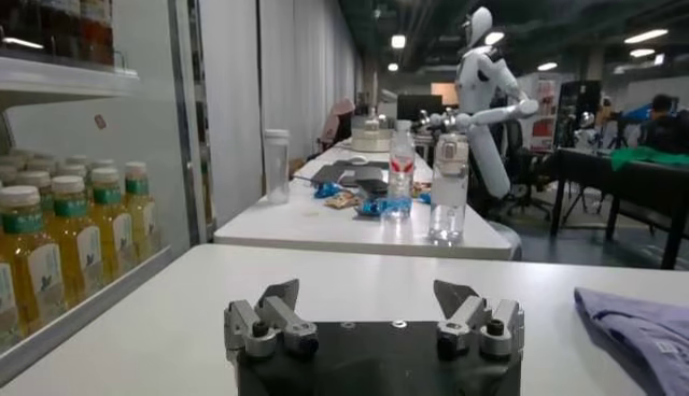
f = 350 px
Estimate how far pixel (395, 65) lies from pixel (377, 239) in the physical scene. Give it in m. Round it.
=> Around 5.74 m, point to point.
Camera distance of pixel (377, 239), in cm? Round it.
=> Depth: 70 cm.
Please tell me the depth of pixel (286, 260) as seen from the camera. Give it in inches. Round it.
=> 24 in, roughly.
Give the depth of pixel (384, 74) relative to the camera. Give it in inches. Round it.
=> The camera is 235 in from pixel (384, 74).
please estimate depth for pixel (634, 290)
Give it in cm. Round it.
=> The depth is 51 cm.
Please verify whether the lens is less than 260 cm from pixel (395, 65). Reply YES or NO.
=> NO
